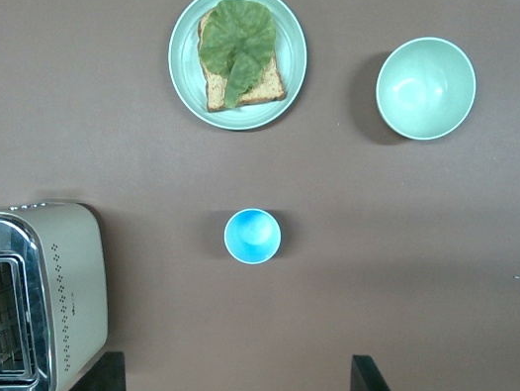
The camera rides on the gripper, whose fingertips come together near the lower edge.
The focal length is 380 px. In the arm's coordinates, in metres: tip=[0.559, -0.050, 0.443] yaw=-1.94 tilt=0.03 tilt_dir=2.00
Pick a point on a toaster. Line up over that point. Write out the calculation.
Toaster: at (23, 307)
Going straight down, the gripper lands at: (263, 239)
Gap right in the picture ≈ -0.285 m
Gap up in the picture ≈ -0.056 m
Picture right, in the arm's axes = (cos(yaw), sin(yaw)) = (cos(-1.94), sin(-1.94)) = (-0.361, -0.933)
Picture up, in the arm's axes = (-sin(yaw), cos(yaw)) = (0.933, -0.361)
Move = gap right × picture right + gap up × picture up = -0.285 × (-0.361, -0.933) + (-0.056) × (0.933, -0.361) = (0.051, 0.286) m
Target = tip + move = (0.559, -0.050) + (0.051, 0.286) = (0.610, 0.236) m
Length of the move = √(0.051² + 0.286²) = 0.291 m
Already lined up (within 0.02 m)? 0.291 ≥ 0.02, so no
